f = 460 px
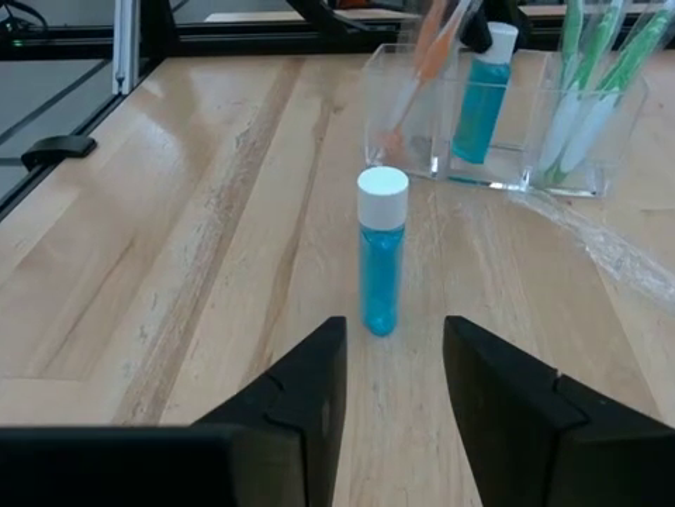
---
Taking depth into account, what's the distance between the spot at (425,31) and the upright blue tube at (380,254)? 165 millimetres.
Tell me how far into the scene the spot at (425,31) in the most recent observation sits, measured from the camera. 286 millimetres.
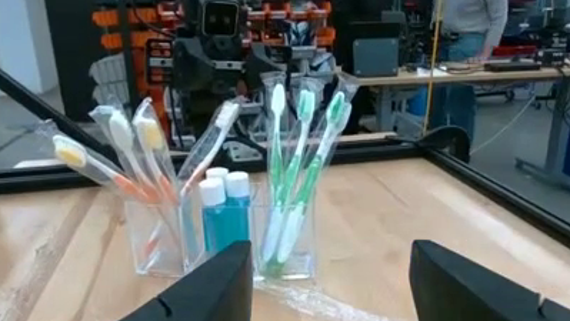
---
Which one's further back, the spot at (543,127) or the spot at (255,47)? The spot at (543,127).
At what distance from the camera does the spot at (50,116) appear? 673 millimetres.
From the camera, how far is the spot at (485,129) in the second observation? 3874 millimetres.
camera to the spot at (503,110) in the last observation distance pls 4363 millimetres.
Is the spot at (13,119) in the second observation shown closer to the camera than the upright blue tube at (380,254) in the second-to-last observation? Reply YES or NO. NO.
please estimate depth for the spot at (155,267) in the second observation 469 millimetres.
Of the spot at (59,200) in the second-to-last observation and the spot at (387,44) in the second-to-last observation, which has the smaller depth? The spot at (59,200) in the second-to-last observation.
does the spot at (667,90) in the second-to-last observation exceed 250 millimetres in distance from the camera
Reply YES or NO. YES.
